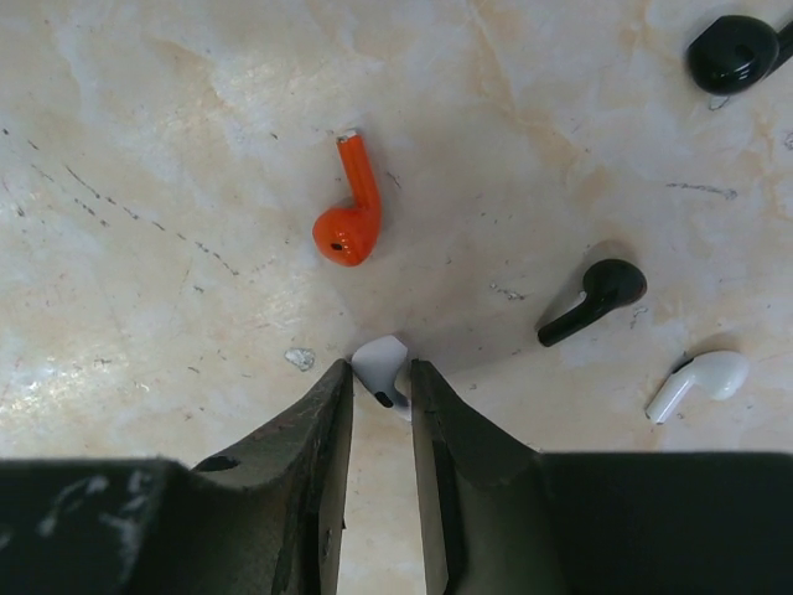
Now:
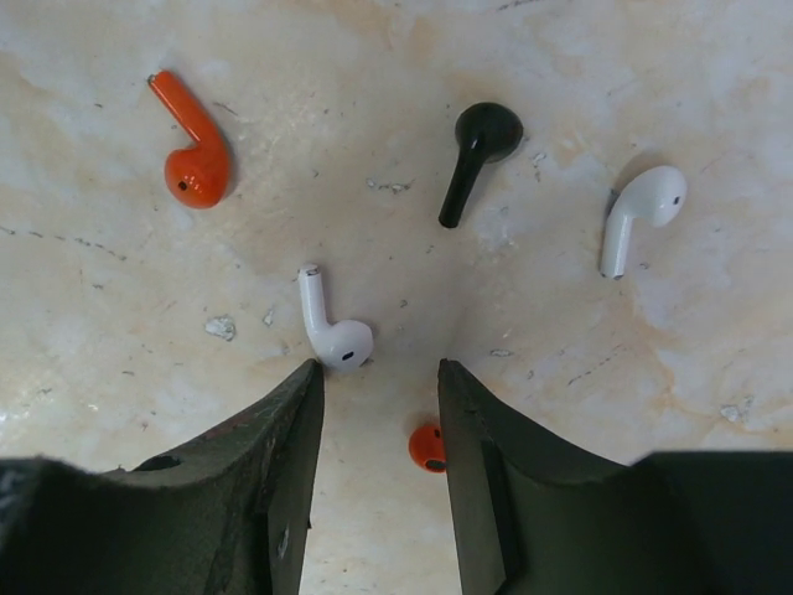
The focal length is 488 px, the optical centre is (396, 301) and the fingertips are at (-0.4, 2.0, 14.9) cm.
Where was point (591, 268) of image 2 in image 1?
[638, 405]
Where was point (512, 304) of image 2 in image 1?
[562, 413]
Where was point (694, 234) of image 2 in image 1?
[731, 405]
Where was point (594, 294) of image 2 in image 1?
[629, 425]
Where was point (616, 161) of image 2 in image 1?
[699, 332]
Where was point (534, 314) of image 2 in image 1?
[576, 425]
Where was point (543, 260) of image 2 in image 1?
[603, 388]
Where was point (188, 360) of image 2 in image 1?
[257, 375]
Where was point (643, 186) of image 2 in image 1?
[715, 364]
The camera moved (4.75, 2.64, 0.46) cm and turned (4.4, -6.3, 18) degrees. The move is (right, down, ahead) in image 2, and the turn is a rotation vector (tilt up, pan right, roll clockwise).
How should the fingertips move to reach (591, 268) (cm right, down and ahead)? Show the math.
In image 1: (638, 405)
Lens distortion: small
With the camera's turn undone = (638, 405) rotated by (-4.4, 6.3, -18) degrees = (741, 357)
Parallax in x = 741 - 591 = 150 px
Pixels from centre = 741 - 396 = 345 px
Depth = (focal length * move right - pixels from centre * move ahead) / parallax = (488 * 4.75 - 345 * 0.46) / 150 = (2318 - 158.7) / 150 = 2159.3 / 150 = 14.4 cm
Right of the camera = (x - centre x) * depth / focal length = (591 - 396) * 14.4 / 488 = 5.8 cm
Down from the camera = (y - centre y) * depth / focal length = (268 - 301) * 14.4 / 488 = -1.0 cm
From the fingertips = (right, down, depth) - fingertips = (5.8, -1.0, 14.4) - (-0.4, 2.0, 14.9) = (6.2, -3.0, -0.5) cm
Between the fingers? no
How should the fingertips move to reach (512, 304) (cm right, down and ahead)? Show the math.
In image 1: (562, 413)
Lens distortion: small
With the camera's turn undone = (562, 413) rotated by (-4.4, 6.3, -18) degrees = (662, 389)
Parallax in x = 662 - 512 = 150 px
Pixels from centre = 662 - 396 = 266 px
Depth = (focal length * move right - pixels from centre * move ahead) / parallax = (488 * 4.75 - 266 * 0.46) / 150 = (2318 - 122.36) / 150 = 2195.64 / 150 = 14.6 cm
Right of the camera = (x - centre x) * depth / focal length = (512 - 396) * 14.6 / 488 = 3.5 cm
Down from the camera = (y - centre y) * depth / focal length = (304 - 301) * 14.6 / 488 = 0.1 cm
From the fingertips = (right, down, depth) - fingertips = (3.5, 0.1, 14.6) - (-0.4, 2.0, 14.9) = (3.9, -1.9, -0.3) cm
Between the fingers? maybe
